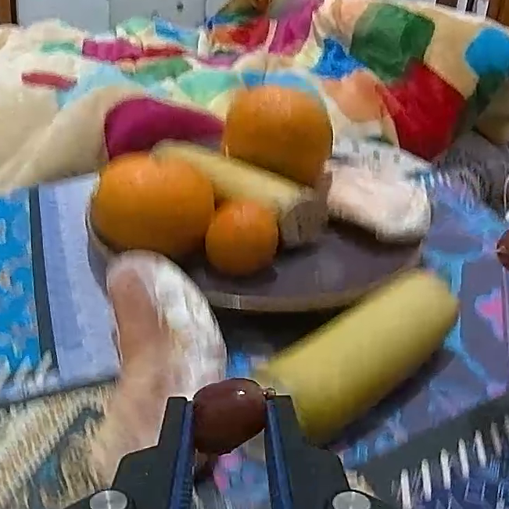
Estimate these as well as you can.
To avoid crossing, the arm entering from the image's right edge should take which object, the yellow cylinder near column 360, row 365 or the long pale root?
the yellow cylinder

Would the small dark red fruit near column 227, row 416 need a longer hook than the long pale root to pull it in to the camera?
no

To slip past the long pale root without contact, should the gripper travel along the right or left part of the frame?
right

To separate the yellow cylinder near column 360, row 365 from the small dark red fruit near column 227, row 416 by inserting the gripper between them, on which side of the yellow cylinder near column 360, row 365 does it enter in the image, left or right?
left

